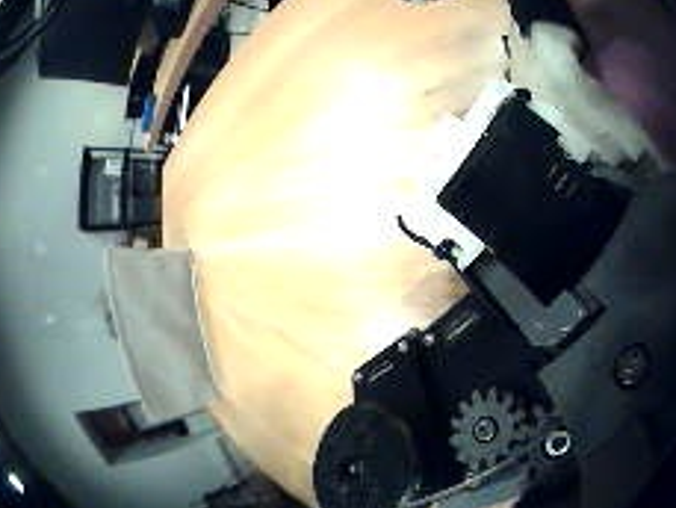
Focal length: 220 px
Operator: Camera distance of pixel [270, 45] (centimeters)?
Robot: Maybe 16.5 centimeters.
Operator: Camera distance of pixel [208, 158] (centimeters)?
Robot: Maybe 28.4 centimeters.
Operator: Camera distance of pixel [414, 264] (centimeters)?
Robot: Maybe 11.5 centimeters.
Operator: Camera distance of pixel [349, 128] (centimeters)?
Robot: Maybe 12.6 centimeters.
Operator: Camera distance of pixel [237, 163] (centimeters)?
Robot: Maybe 22.2 centimeters.
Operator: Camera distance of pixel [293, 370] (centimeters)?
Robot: Maybe 20.1 centimeters.
